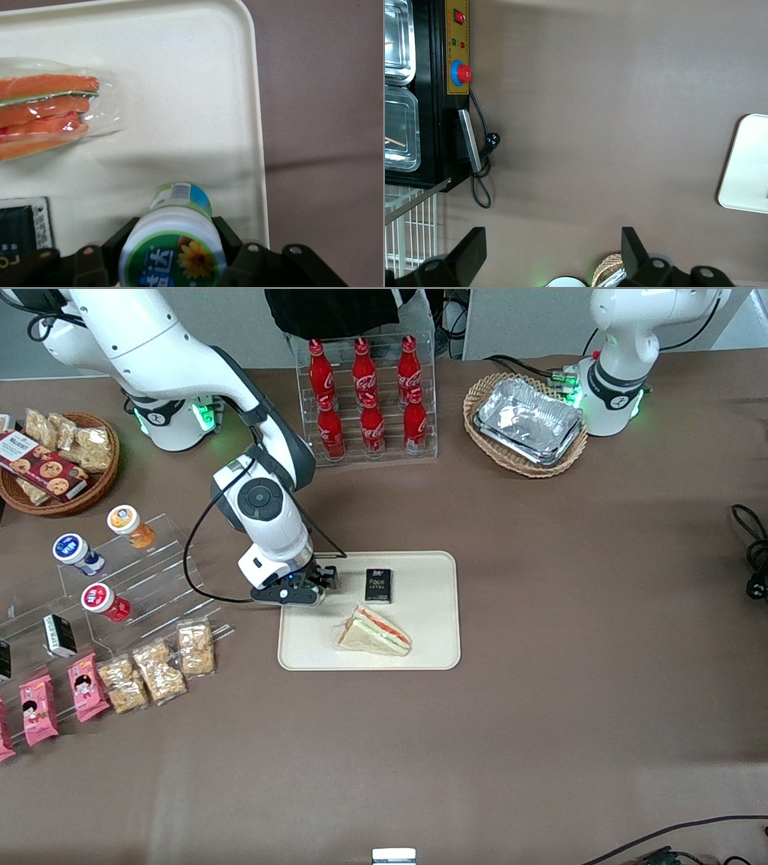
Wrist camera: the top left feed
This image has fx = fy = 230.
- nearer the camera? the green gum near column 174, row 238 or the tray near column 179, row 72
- Going with the green gum.
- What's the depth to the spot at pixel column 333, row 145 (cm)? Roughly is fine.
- About 19 centimetres.
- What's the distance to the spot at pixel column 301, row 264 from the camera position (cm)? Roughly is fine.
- It's 9 centimetres away.
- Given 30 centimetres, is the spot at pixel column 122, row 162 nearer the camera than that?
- yes
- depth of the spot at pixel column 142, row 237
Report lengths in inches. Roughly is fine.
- Approximately 4 inches.
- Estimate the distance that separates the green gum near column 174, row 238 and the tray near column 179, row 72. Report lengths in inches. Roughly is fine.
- 5 inches or so.
